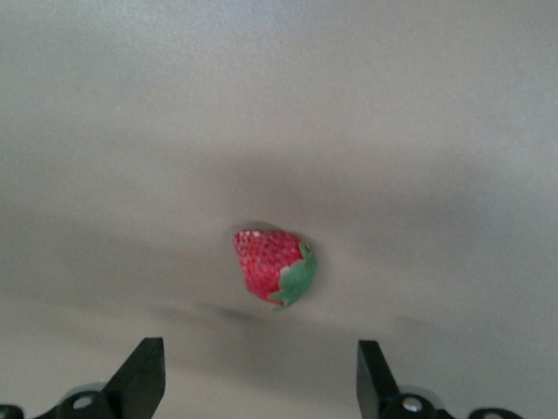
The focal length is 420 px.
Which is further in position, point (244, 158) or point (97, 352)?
point (97, 352)

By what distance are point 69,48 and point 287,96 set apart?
9.1cm

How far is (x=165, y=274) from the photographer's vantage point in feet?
0.638

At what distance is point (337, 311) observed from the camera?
0.195m

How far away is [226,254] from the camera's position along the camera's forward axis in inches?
7.49

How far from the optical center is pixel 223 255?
0.625 ft

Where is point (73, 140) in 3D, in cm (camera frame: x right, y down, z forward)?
(-8.8, -3.0, 17.9)

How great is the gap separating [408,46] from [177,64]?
0.305ft

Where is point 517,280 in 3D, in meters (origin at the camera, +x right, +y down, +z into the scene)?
(0.110, 0.033, 0.186)

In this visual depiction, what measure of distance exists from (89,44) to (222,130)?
63 mm

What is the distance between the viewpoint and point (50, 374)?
21.3cm

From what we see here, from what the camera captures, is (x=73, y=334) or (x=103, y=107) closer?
(x=103, y=107)

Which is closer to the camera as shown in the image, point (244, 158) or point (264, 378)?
point (244, 158)

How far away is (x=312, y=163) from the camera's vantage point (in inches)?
6.97

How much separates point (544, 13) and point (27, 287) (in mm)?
254

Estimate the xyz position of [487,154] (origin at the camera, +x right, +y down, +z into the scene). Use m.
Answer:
(0.088, -0.023, 0.172)

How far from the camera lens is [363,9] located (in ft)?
0.523

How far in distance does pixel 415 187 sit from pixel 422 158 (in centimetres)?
1.3

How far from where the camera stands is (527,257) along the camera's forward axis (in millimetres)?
183

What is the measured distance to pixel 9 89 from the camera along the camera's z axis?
0.175 m

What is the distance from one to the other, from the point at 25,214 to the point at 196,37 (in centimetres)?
11.1
